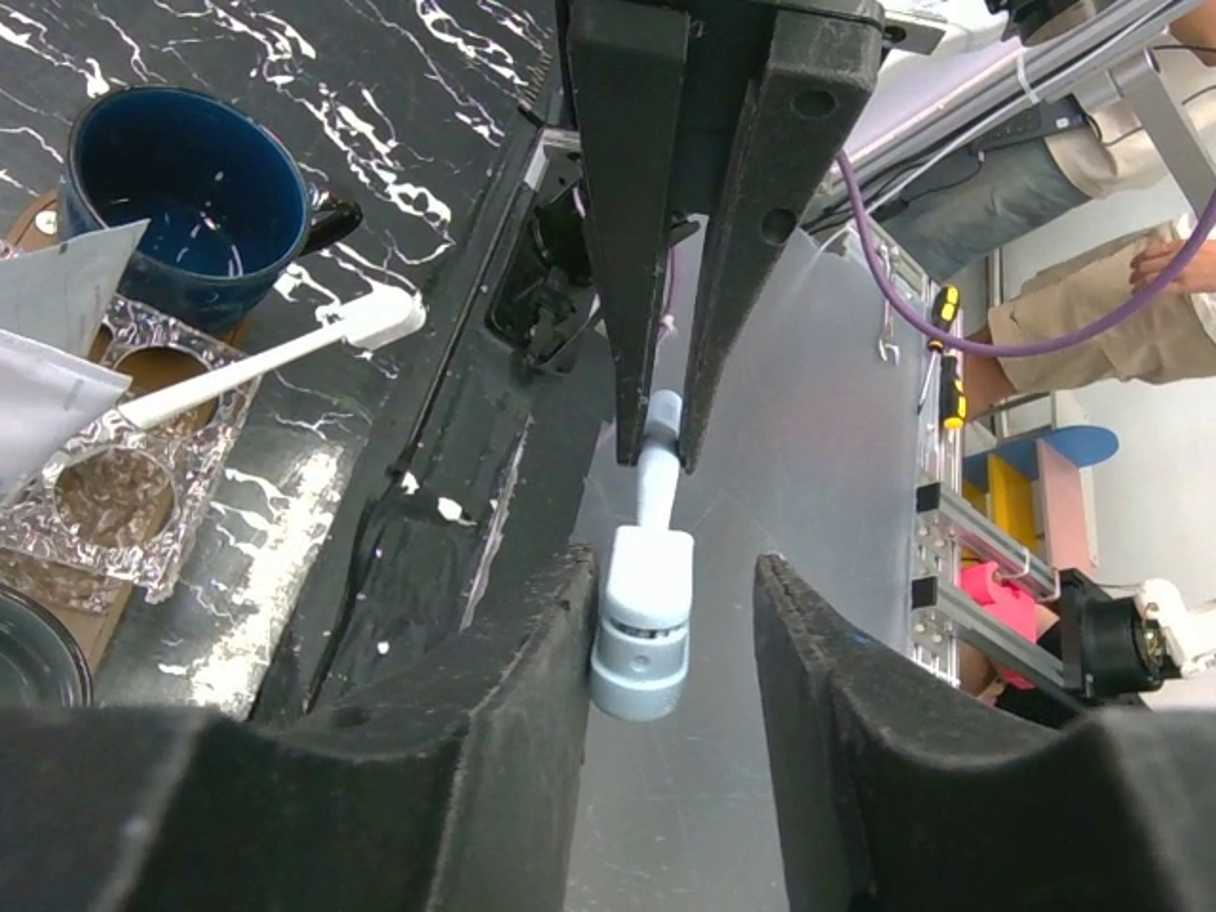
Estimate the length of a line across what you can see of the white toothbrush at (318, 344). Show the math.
Actual size ≈ 11.3 cm
Edges: (138, 425), (417, 301)
Size in pixels = sqrt((417 - 138)^2 + (425 - 301)^2) = 305 px
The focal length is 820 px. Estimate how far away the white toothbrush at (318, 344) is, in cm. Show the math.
Depth = focal length * actual size / size in pixels = 820 * 11.3 / 305 = 30.4 cm
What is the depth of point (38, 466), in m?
0.25
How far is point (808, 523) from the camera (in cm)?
73.0
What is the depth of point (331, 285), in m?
0.48
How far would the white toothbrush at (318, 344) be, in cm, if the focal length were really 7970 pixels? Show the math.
Depth = focal length * actual size / size in pixels = 7970 * 11.3 / 305 = 295.3 cm
